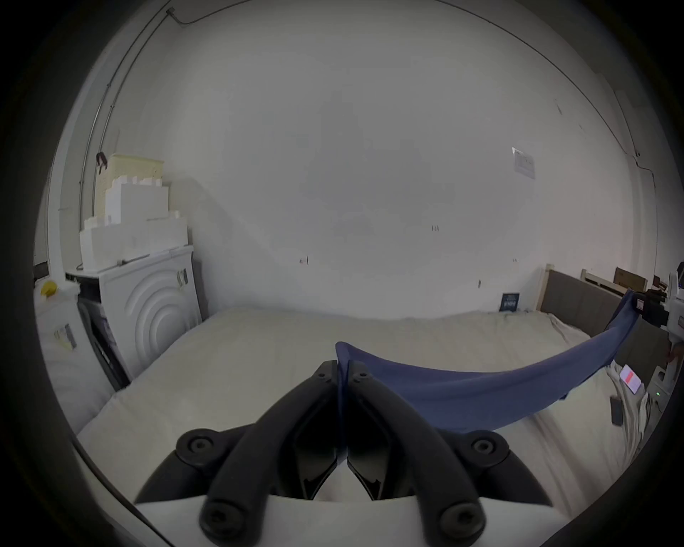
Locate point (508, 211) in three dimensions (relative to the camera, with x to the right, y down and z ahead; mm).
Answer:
(975, -368, 887)

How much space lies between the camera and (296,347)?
0.689 metres

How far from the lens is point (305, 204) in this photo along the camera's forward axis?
901 millimetres

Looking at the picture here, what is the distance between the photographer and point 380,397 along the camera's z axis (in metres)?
0.072

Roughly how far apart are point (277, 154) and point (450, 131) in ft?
2.934

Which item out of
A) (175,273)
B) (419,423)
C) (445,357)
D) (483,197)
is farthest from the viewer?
(483,197)

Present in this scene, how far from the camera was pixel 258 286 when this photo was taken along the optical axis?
3.289 feet

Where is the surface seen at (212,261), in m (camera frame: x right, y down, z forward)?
(-0.718, -0.071, 0.973)

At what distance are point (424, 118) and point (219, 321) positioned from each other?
4.621 feet

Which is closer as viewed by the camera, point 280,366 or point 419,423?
point 419,423

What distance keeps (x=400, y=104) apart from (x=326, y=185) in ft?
1.928

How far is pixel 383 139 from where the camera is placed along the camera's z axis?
81.5 cm

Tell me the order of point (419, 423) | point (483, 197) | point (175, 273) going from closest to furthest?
point (419, 423)
point (175, 273)
point (483, 197)

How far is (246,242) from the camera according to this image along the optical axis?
94.8 cm

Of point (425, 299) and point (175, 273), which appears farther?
point (425, 299)

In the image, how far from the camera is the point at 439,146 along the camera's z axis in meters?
0.815

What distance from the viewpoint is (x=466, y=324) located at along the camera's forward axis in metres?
0.880

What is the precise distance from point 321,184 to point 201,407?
3.127ft

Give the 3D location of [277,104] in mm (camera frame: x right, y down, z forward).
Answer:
(-333, -872, 759)

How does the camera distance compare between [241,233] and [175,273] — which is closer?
[175,273]

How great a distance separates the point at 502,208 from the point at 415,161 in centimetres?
59.1

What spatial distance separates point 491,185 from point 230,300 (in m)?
1.605

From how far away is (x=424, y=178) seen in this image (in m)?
0.861
